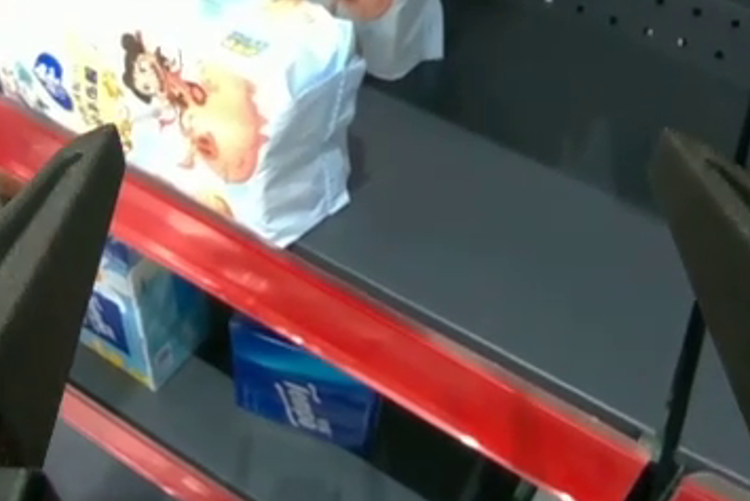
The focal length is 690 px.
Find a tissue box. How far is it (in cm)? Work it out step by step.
Location: (294, 387)
Endpoints: (233, 356), (373, 430)
Size in pixels = √((373 - 233)² + (430 - 356)²) = 158 px
Real size ≈ 14.9 cm
Depth = focal length × real size / size in pixels = 690 × 14.9 / 158 = 65.1 cm
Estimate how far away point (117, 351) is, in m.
0.72
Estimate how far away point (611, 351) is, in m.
0.32
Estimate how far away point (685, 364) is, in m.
0.31
